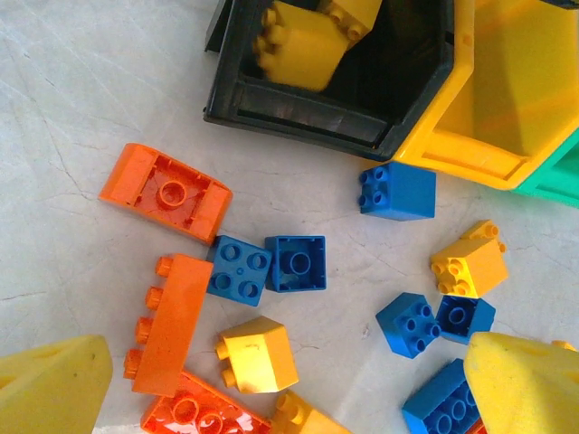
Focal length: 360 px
Question: After rotating the image a quarter turn to the right, would the yellow lego at 256,347 sit above or below the blue lego at 399,192?
[A] above [B] below
Answer: A

Question: Would shifting the blue lego at 399,192 a little to the left in the picture bring it closer to the blue brick at 298,262 there?
[A] no [B] yes
Answer: B

Question: Taking the top-left corner as the origin, which would have the maximum y pixel coordinate, the yellow lego at 256,347 or the blue lego at 399,192?
[A] the yellow lego [B] the blue lego
Answer: A

